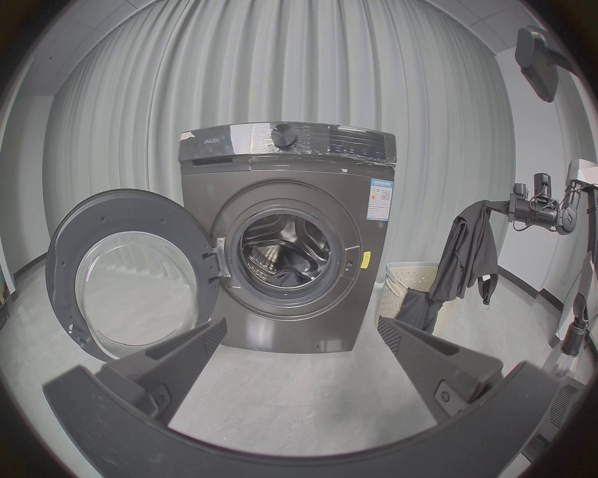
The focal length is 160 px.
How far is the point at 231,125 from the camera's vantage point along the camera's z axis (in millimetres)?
345

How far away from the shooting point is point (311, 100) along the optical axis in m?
0.747

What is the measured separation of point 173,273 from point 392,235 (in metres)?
1.174

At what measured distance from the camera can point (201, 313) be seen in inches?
16.17

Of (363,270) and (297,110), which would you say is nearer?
(363,270)

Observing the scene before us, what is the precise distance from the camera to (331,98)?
0.732 metres

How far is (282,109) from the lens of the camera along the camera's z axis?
0.801m

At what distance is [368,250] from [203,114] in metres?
1.120

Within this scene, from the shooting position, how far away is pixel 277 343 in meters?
0.591

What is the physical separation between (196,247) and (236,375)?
54.6 centimetres

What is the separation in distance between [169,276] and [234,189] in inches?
10.79

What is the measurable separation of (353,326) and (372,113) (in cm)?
111.7

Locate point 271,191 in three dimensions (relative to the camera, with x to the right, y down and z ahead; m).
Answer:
(-0.070, -0.120, 0.408)

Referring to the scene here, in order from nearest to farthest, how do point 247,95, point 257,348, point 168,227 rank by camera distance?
point 168,227, point 257,348, point 247,95

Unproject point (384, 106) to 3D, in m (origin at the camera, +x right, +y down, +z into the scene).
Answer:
(0.547, -0.843, 0.779)

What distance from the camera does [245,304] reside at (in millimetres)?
531

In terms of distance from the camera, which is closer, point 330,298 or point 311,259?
point 330,298

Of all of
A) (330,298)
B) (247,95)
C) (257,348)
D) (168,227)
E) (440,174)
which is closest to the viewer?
(168,227)

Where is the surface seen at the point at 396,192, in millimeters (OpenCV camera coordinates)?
(634, -299, 929)

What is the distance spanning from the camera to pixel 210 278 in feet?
1.376

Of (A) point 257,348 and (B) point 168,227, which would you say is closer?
(B) point 168,227

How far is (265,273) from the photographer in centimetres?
70.8

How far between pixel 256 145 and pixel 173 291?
0.421 meters
